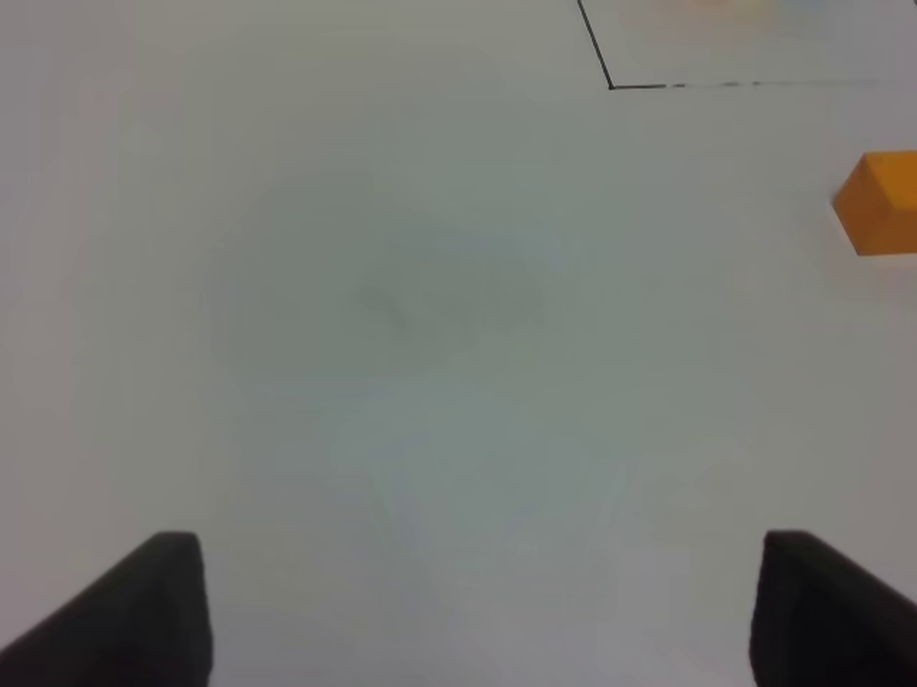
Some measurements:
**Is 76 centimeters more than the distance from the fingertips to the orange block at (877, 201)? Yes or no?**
Yes

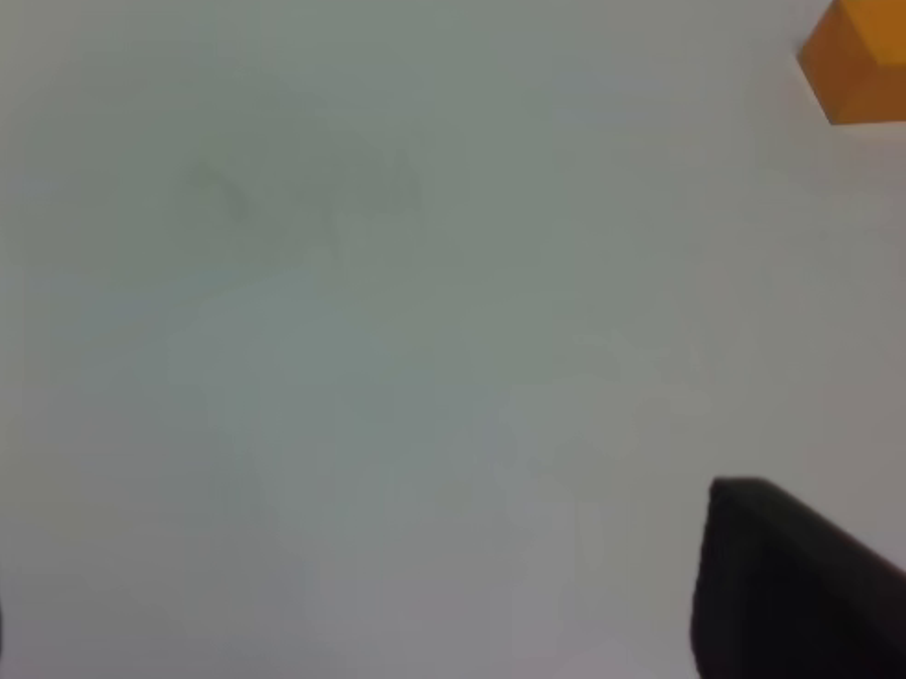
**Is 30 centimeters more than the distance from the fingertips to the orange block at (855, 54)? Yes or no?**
No

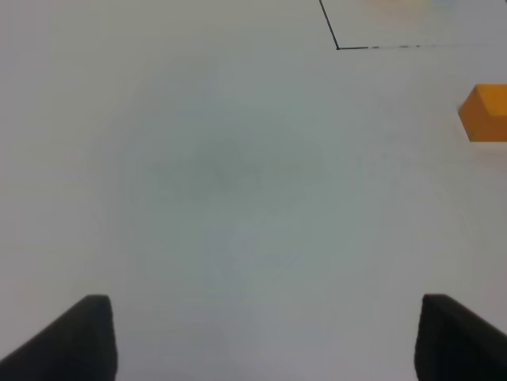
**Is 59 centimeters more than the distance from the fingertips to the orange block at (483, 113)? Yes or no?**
Yes

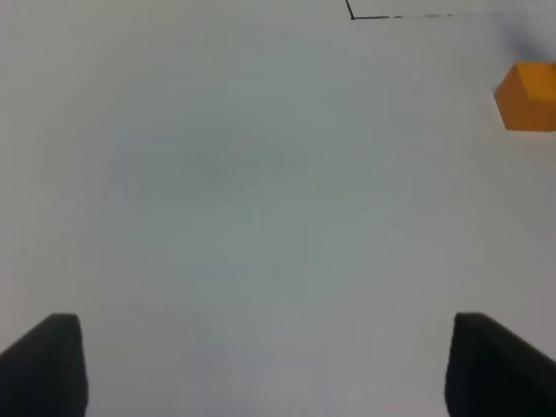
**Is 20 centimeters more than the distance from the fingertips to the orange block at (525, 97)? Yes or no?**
No

